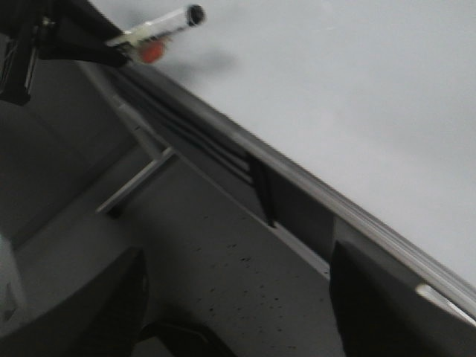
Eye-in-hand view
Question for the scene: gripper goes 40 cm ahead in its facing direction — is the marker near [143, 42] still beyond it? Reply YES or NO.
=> NO
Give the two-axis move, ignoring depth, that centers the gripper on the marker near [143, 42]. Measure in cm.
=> 7.9 left / 6.4 up
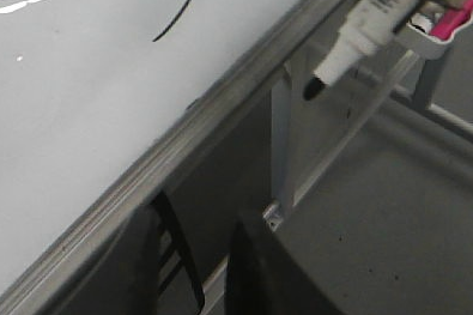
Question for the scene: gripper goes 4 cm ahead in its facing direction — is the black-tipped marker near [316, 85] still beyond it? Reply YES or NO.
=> YES
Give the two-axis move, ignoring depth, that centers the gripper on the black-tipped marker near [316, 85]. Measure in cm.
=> 3.7 right / 1.0 up
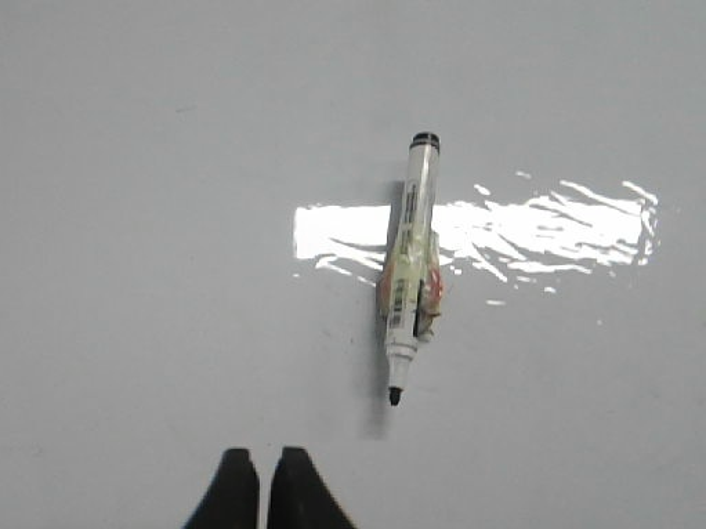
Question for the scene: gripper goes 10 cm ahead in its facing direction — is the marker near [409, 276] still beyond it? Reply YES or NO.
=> YES
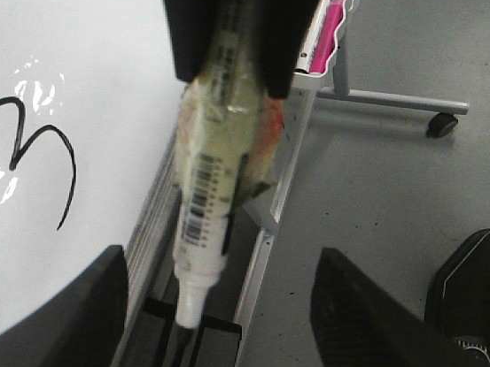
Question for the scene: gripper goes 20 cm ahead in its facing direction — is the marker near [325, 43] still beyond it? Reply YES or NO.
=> YES
